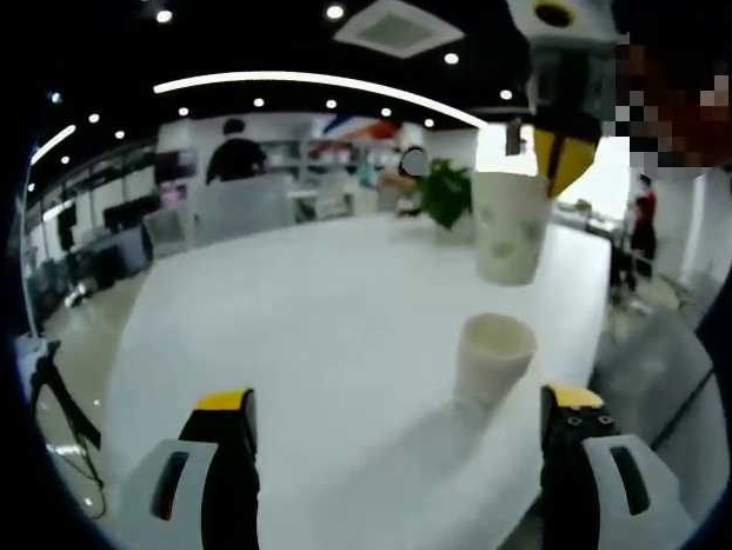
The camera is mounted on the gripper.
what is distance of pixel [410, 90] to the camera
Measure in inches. 160.2in
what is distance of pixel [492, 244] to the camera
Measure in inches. 6.5in
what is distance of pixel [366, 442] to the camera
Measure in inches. 8.3in
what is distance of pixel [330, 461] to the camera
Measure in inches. 7.5in
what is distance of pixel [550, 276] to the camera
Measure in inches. 23.2in
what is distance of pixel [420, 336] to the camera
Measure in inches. 14.7in
